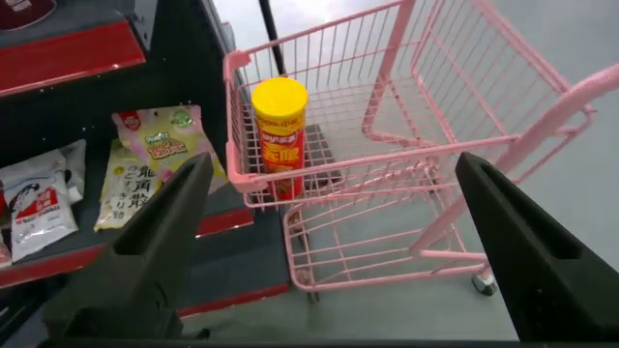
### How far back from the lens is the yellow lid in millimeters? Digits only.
389

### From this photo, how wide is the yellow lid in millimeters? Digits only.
67

